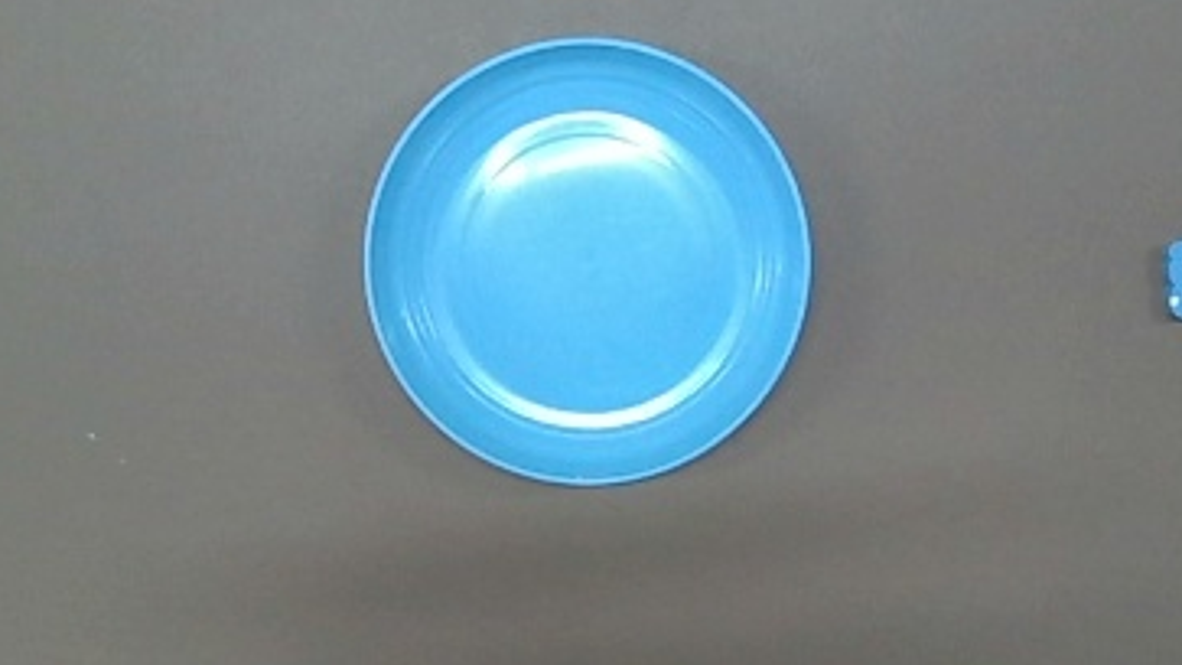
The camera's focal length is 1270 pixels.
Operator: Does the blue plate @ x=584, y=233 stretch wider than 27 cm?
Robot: no
